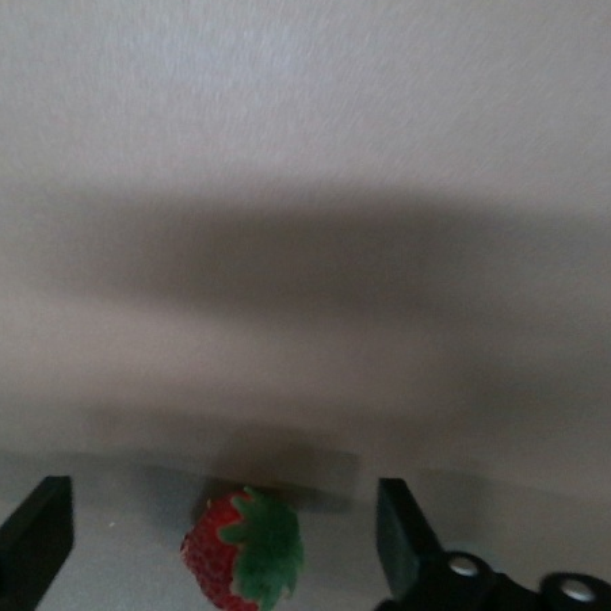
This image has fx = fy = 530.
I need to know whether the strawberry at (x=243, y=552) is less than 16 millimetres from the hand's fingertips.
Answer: nope
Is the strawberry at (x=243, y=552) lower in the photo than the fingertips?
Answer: yep
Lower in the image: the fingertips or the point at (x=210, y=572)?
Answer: the point at (x=210, y=572)
